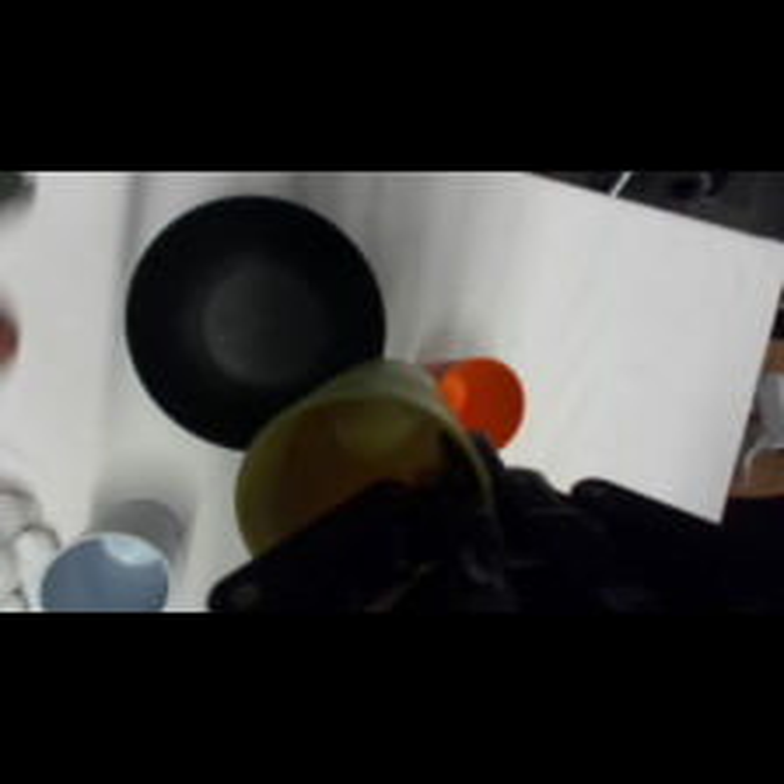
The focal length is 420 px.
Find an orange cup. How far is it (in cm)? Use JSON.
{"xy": [484, 397], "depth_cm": 38.3}
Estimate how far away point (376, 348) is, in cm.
32.4
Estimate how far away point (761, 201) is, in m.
1.33
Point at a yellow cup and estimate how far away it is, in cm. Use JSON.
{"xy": [355, 470], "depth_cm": 19.9}
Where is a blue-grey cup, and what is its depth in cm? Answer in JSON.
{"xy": [106, 568], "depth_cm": 33.5}
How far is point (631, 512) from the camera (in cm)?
10.6
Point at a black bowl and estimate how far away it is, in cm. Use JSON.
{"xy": [257, 320], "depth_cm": 35.0}
